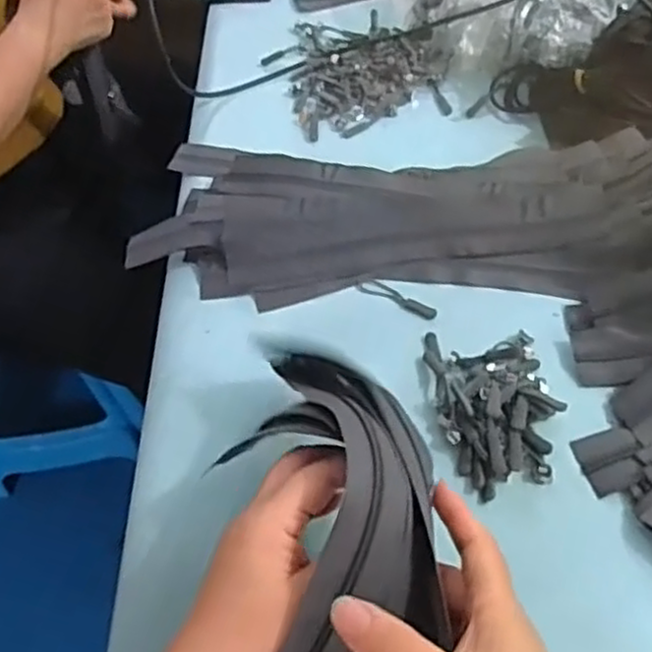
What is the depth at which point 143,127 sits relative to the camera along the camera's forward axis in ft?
2.840

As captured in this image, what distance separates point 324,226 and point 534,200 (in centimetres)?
16.7

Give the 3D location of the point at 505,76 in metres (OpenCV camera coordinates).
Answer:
(0.175, -0.243, 0.665)

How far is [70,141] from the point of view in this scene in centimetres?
85.7

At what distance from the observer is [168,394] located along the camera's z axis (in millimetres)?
502

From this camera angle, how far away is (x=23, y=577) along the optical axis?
4.310ft

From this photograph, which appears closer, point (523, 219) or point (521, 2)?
point (523, 219)

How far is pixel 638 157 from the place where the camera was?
542 mm

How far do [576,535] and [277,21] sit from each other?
1.951 feet

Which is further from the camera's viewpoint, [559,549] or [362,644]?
[559,549]

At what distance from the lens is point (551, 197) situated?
0.546 m

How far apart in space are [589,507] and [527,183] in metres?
0.248

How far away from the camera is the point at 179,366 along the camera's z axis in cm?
51.1

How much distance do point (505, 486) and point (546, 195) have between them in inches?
9.02

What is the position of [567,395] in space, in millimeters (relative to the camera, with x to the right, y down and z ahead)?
(164, 46, 483)

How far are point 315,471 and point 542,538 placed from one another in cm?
16.2

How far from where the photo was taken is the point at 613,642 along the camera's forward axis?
40.4 cm

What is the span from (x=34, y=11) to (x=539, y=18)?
0.485 metres

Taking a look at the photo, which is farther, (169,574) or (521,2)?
(521,2)

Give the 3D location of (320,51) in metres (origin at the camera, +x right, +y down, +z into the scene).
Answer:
(-0.006, -0.281, 0.711)

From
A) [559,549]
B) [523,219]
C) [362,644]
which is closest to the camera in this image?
[362,644]

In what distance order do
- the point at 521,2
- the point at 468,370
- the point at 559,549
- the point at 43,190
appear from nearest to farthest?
the point at 559,549 < the point at 468,370 < the point at 521,2 < the point at 43,190

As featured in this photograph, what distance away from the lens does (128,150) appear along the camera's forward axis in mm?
879
